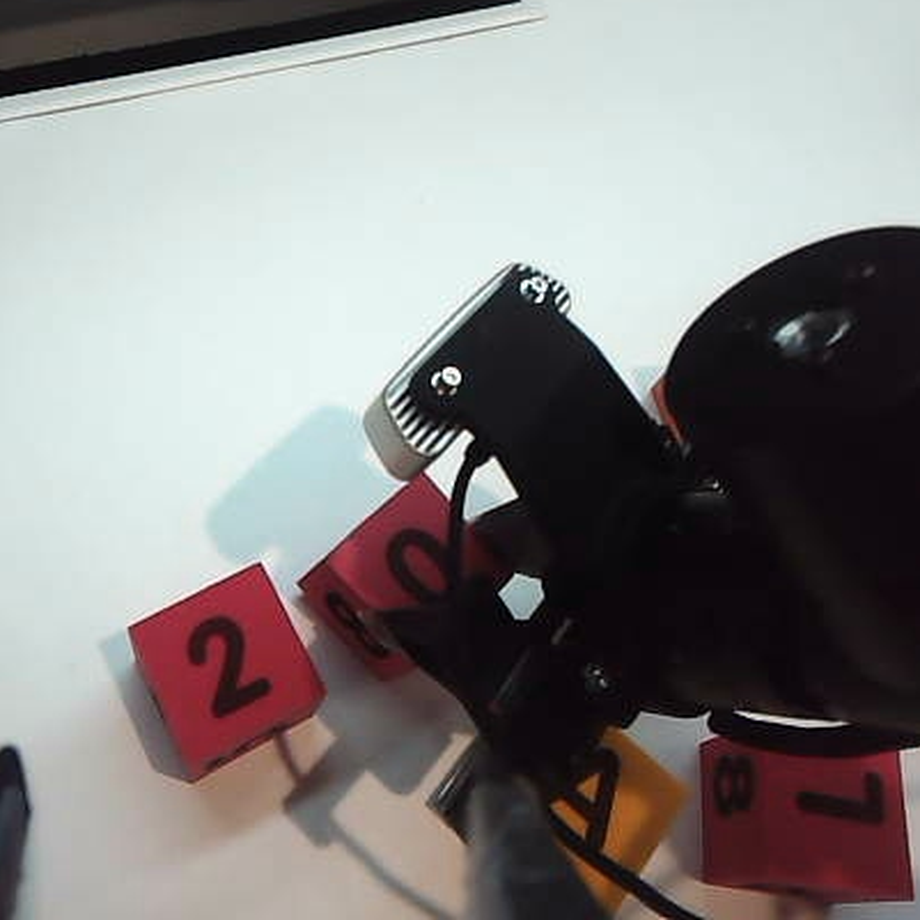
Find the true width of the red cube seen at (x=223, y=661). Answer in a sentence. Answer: My estimate is 5.1 cm.
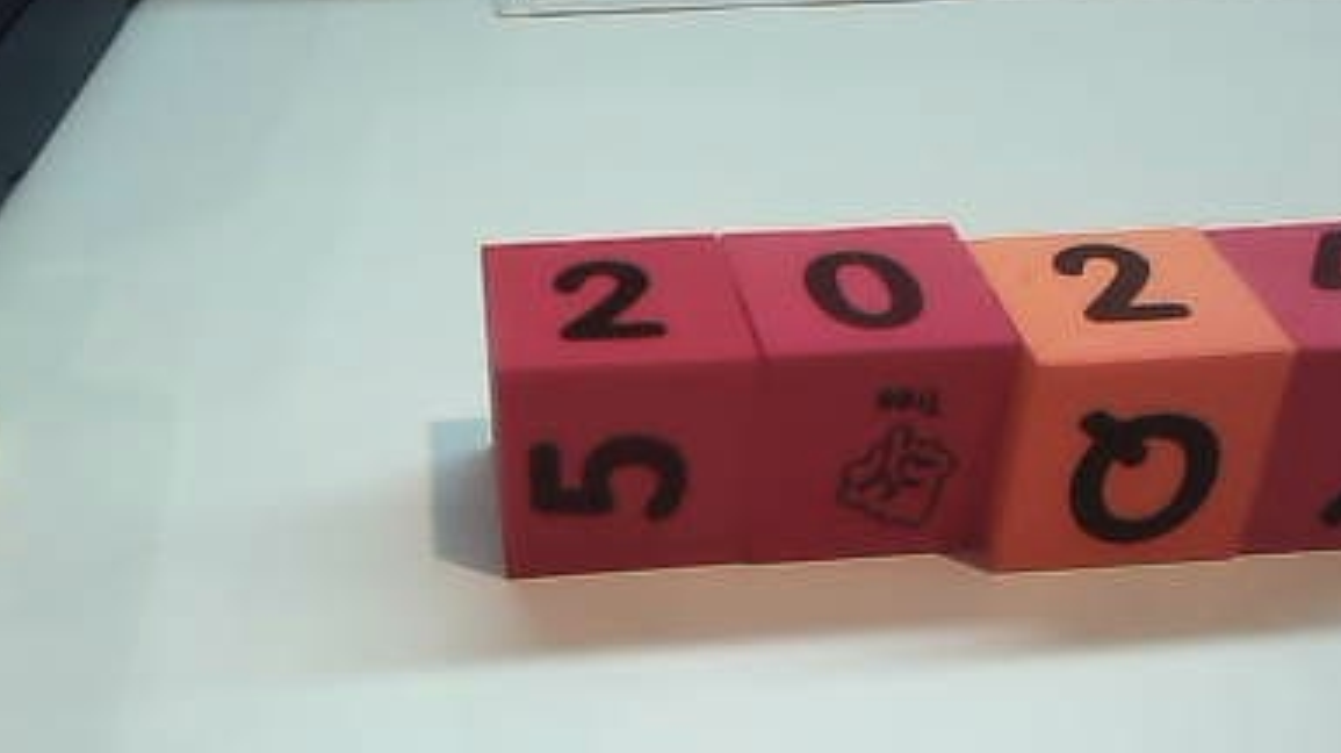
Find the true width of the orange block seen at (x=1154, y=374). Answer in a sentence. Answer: My estimate is 5.2 cm.
